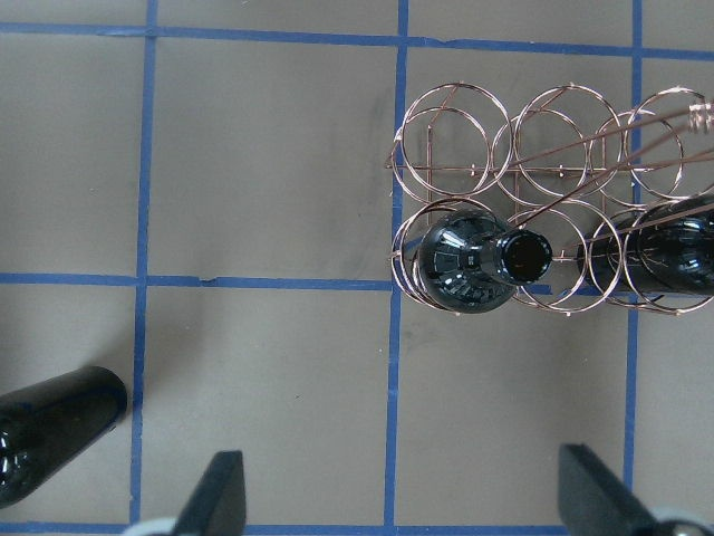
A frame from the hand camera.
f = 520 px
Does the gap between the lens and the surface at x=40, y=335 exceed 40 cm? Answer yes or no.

Yes.

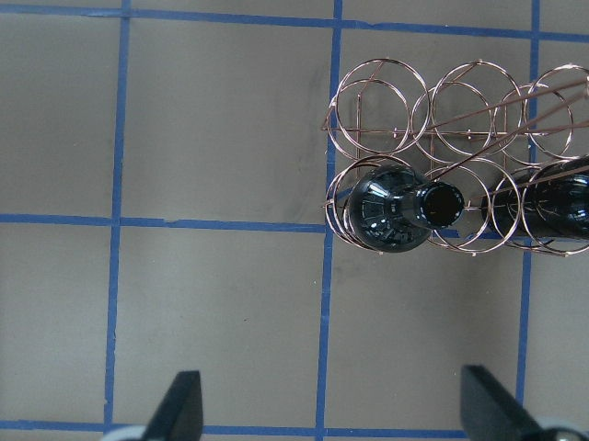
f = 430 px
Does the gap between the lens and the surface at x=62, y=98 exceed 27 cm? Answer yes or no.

Yes.

